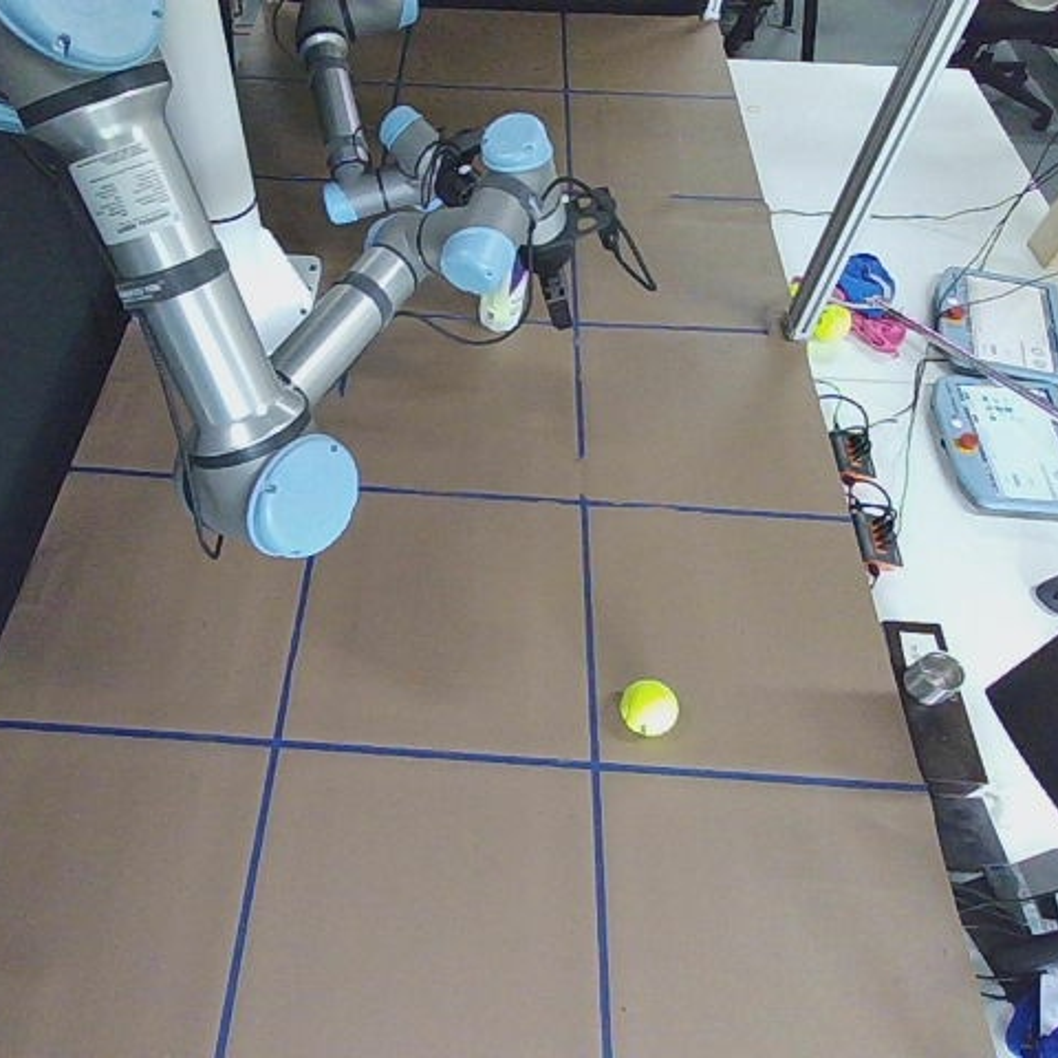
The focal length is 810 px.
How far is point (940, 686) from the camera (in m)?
1.079
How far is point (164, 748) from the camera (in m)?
1.017
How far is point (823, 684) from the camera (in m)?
1.069
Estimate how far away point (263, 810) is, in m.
0.978
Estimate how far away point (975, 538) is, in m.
1.326
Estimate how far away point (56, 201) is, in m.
1.329
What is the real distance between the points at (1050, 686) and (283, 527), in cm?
86.7
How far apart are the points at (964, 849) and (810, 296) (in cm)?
85.9
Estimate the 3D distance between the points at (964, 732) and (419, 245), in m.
0.944
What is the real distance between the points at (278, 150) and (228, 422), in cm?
129.4
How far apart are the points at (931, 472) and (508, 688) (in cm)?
88.2
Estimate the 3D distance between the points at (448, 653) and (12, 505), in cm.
74.1
